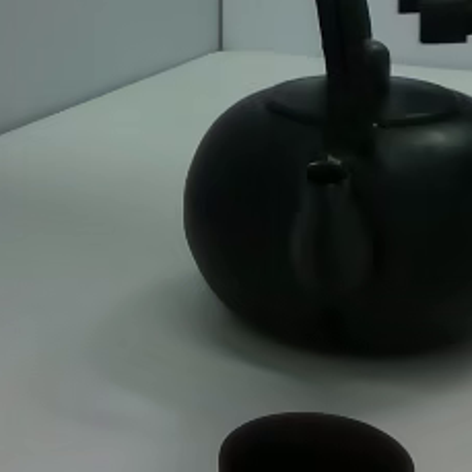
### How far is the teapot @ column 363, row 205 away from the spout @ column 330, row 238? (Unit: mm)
20

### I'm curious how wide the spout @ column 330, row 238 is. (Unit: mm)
25

